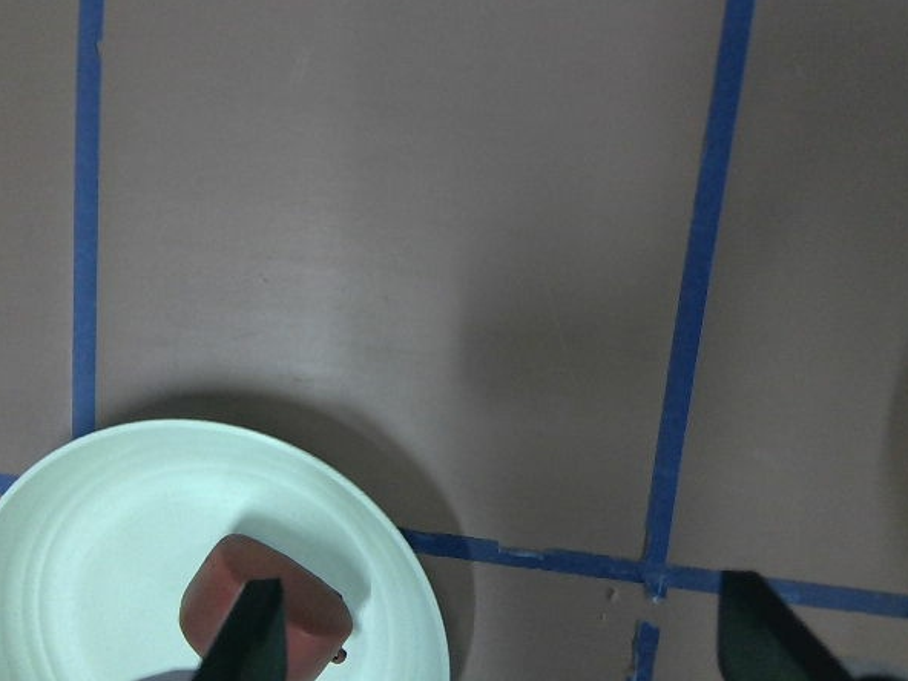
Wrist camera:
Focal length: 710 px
The along-axis distance from the fingertips to the plate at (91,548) works out to 13.3 cm.
Aligning the TCP with the plate requires a shift to the left.
